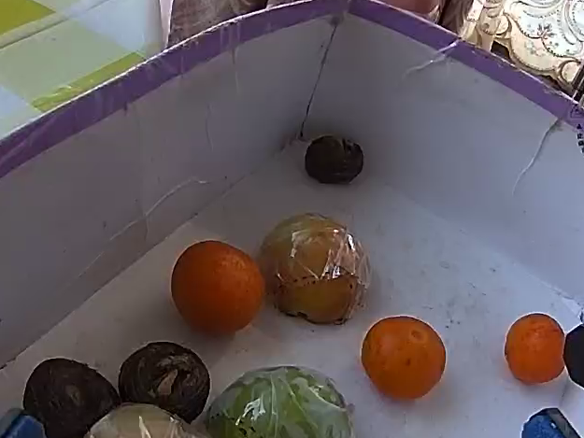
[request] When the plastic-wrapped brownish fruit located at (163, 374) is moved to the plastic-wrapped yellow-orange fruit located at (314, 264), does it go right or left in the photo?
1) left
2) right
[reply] 2
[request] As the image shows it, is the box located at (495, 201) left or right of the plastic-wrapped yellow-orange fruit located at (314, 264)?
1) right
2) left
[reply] 1
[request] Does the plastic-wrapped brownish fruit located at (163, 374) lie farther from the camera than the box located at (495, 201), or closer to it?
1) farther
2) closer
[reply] 2
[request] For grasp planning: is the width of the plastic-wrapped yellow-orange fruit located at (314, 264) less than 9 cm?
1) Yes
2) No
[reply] 1
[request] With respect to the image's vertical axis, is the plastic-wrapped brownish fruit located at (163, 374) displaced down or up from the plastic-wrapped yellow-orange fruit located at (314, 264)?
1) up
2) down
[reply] 2
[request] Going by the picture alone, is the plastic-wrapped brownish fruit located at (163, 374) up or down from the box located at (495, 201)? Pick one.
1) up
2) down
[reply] 2
